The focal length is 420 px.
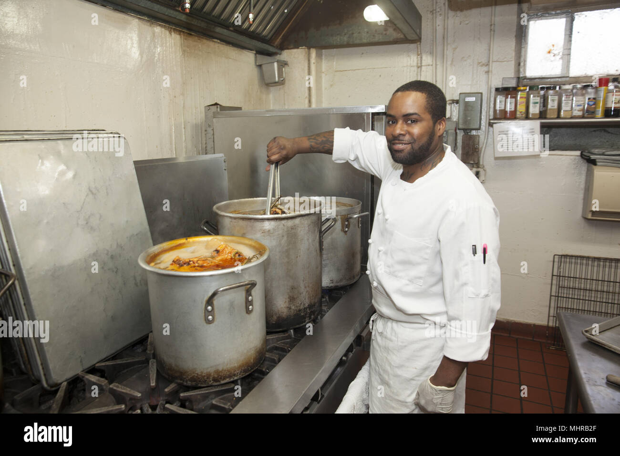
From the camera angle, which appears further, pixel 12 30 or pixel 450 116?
pixel 450 116

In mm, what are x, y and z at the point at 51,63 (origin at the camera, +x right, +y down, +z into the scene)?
(-1088, -693, 1757)

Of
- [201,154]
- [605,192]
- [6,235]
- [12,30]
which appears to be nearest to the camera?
[6,235]

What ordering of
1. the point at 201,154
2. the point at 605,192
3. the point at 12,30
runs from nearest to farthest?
the point at 12,30
the point at 201,154
the point at 605,192

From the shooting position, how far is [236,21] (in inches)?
108

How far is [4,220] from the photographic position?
44.0 inches

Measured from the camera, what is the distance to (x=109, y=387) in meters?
1.22

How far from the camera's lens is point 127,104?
84.8 inches

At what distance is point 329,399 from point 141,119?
1728 mm

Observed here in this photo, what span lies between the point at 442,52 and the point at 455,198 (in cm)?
282

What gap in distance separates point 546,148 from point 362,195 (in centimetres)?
223

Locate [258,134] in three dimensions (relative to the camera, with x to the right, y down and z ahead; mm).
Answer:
(-302, -552, 2463)

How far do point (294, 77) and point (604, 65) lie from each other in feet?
8.20

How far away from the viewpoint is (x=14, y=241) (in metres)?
1.12

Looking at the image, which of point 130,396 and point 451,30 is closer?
point 130,396

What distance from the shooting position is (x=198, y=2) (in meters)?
2.36

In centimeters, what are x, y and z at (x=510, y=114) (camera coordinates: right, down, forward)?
(165, -94, 344)

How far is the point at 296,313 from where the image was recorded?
1.57 meters

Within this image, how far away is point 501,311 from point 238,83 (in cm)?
304

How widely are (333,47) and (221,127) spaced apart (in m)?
1.83

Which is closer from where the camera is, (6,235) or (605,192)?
(6,235)

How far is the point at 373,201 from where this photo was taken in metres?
2.28

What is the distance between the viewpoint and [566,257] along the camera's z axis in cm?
360
